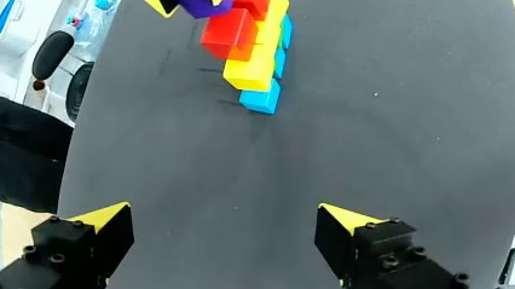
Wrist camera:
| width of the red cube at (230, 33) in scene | 1.5 in |
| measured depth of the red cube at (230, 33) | 6.7 in |
